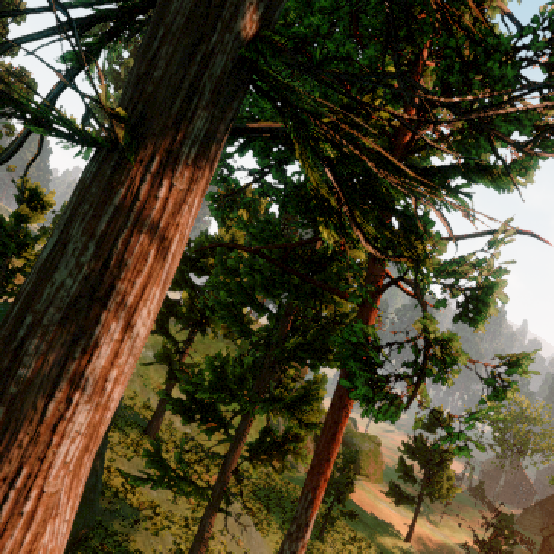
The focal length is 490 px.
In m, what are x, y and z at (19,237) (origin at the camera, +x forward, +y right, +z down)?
(22.82, -11.01, -1.61)

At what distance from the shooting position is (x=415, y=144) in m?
14.2

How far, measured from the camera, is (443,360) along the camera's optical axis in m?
8.75

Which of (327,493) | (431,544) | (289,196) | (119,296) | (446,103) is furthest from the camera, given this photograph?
(431,544)

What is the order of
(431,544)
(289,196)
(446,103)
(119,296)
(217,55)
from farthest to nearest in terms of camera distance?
1. (431,544)
2. (289,196)
3. (217,55)
4. (119,296)
5. (446,103)

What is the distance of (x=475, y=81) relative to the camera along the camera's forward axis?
8.76 metres

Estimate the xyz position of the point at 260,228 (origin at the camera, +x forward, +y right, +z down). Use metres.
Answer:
(19.53, -0.53, -1.85)

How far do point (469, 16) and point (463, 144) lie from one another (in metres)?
3.94

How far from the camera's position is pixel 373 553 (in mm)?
33421

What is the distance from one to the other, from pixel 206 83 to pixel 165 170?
1076 millimetres

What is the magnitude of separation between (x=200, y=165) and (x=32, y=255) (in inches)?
788

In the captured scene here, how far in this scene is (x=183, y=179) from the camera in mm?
5605

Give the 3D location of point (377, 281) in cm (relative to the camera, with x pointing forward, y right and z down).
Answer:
(1257, 270, 15)

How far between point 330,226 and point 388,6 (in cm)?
398

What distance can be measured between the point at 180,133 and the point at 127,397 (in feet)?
108

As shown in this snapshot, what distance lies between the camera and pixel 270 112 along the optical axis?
41.0 ft

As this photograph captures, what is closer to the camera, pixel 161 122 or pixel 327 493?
pixel 161 122

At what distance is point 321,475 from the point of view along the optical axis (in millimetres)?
12280

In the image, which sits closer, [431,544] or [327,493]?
[327,493]

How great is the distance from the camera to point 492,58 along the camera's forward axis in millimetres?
8638

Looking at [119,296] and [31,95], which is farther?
[31,95]

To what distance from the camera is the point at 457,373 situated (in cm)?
840

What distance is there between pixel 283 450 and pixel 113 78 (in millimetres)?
46300
